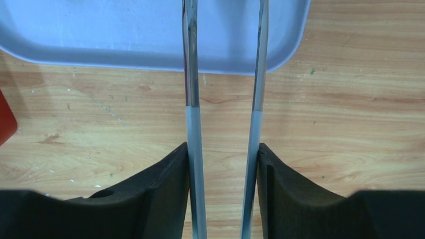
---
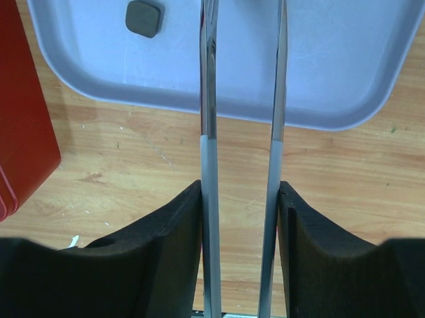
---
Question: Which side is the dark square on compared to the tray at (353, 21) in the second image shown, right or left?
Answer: left

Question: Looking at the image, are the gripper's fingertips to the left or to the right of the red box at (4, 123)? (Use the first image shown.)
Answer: right

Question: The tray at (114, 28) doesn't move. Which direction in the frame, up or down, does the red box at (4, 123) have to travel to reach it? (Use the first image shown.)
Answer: up

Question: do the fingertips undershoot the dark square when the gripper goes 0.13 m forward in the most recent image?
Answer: nope

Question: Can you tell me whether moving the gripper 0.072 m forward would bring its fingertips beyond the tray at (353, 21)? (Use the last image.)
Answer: nope

